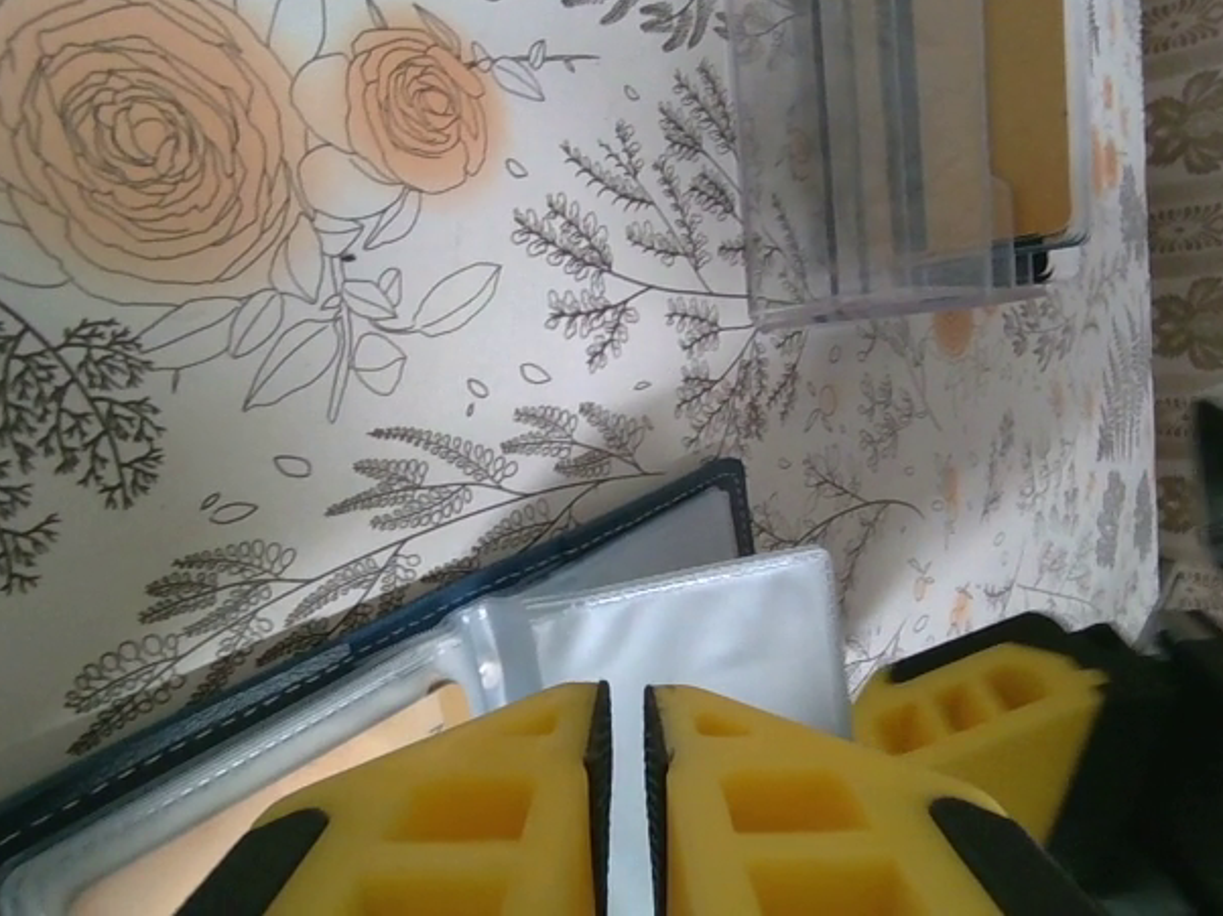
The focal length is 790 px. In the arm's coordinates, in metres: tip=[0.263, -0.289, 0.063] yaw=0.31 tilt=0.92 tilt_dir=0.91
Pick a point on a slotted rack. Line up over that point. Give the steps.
Slotted rack: at (913, 124)
Spot straight below the gripper: (413, 652)
Offset right in the image ≈ 0.114 m
Offset up in the image ≈ 0.106 m
Image right, in the arm's axes = (cos(yaw), sin(yaw)) = (cos(0.31), sin(0.31)) = (0.952, 0.305)
Image up, in the arm's axes = (-sin(yaw), cos(yaw)) = (-0.305, 0.952)
Move = offset right · image right + offset up · image up = 0.114 · (0.952, 0.305) + 0.106 · (-0.305, 0.952) = (0.076, 0.136) m
Goal = tip + move = (0.263, -0.289) + (0.076, 0.136) = (0.339, -0.153) m
Length of the move = √(0.076² + 0.136²) = 0.156 m
Lined up before moving (within 0.02 m)? 0.156 ≥ 0.02, so no
